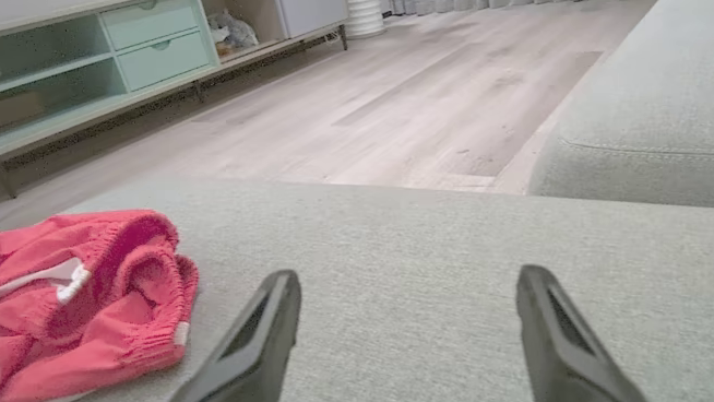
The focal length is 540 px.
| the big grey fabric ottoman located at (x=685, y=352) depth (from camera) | 192 mm |
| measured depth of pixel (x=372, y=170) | 1445 mm |
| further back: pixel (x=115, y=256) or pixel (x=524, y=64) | pixel (x=524, y=64) |
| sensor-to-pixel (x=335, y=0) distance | 2977 mm |
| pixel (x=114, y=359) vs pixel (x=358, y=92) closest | pixel (x=114, y=359) |
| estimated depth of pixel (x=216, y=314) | 286 mm |
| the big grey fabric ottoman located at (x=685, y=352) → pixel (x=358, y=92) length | 2097 mm |
